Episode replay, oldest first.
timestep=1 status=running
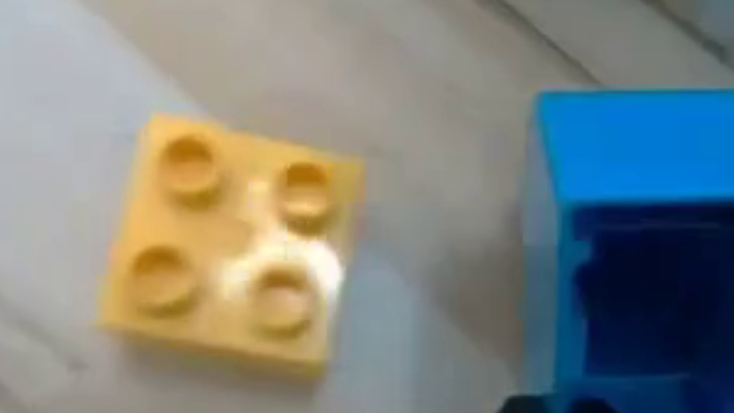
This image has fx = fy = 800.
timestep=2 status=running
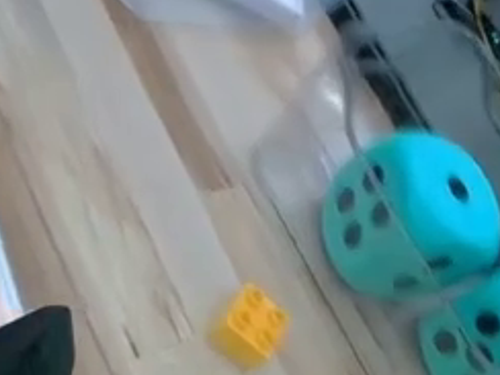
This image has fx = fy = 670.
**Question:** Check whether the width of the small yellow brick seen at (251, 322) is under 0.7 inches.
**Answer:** No.

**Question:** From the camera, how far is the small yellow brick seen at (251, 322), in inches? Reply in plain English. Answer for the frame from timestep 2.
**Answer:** Maybe 14 inches.

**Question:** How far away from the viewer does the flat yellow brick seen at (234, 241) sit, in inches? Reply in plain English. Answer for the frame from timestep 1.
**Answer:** The camera is 4 inches from the flat yellow brick seen at (234, 241).

